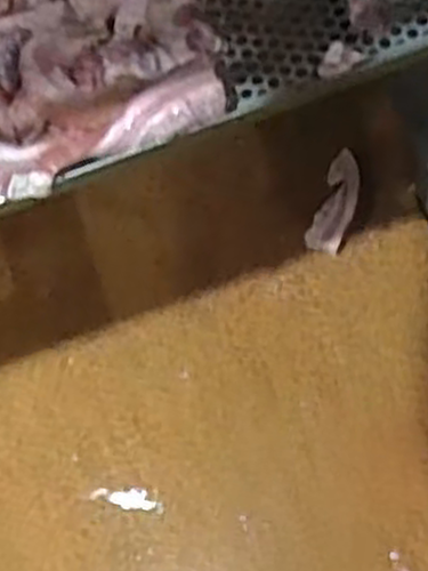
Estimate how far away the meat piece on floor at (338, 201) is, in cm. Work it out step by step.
Edges: (352, 151), (315, 251)
Actual size ≈ 16.6 cm
Size in the image = sqrt((352 - 315)^2 + (251 - 151)^2) = 107 px
Focal length ≈ 880 px
Depth = focal length * actual size / size in the image = 880 * 16.6 / 107 = 136.5 cm
